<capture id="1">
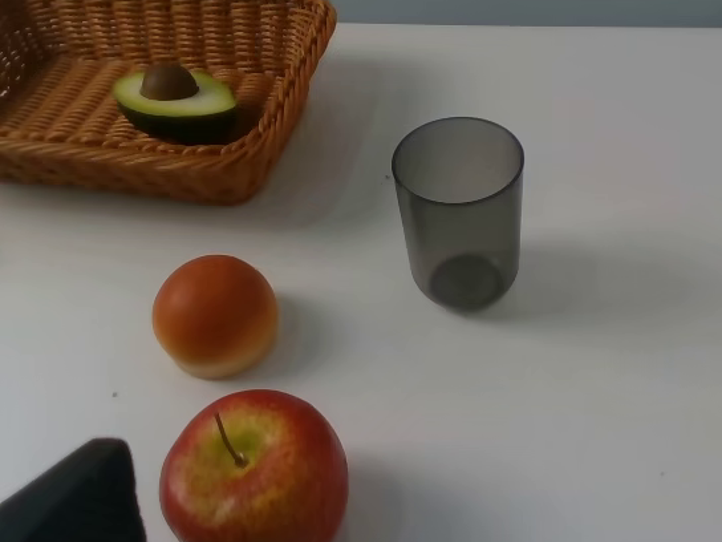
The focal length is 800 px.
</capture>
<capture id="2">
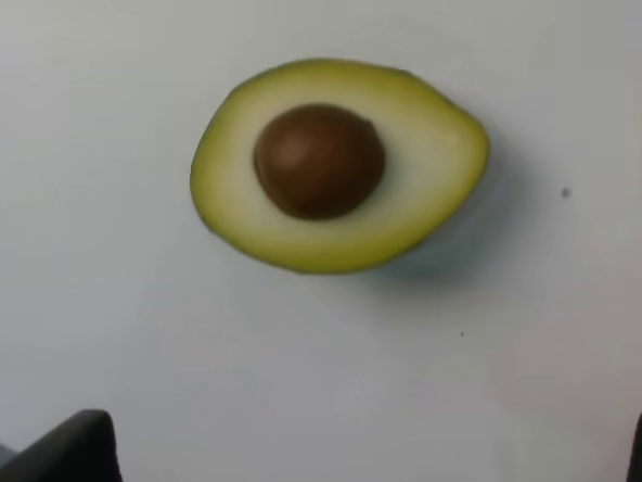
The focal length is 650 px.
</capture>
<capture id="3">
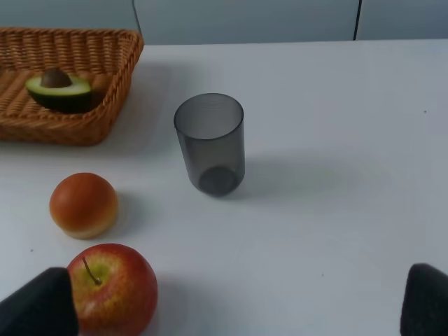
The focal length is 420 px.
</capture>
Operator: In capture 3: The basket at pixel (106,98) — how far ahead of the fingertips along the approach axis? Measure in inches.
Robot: 15
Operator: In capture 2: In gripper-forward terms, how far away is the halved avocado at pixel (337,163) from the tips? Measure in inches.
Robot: 3
